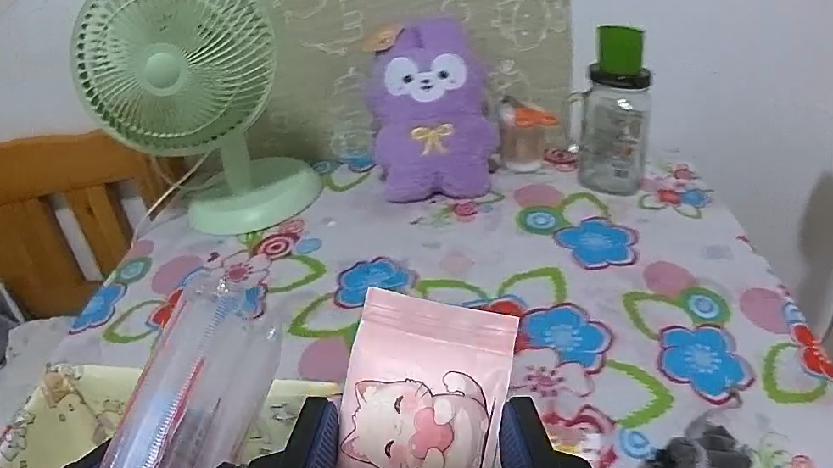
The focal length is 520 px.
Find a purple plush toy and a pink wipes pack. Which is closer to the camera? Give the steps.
Purple plush toy: pixel (428, 84), depth ≈ 56.0 cm
Pink wipes pack: pixel (428, 371), depth ≈ 12.7 cm
Comparison: 12.7 < 56.0
Closer: pink wipes pack
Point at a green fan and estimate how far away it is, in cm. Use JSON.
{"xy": [174, 41], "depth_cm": 41.0}
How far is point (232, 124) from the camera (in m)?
0.496
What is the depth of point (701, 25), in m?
0.569
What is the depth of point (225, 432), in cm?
12.6
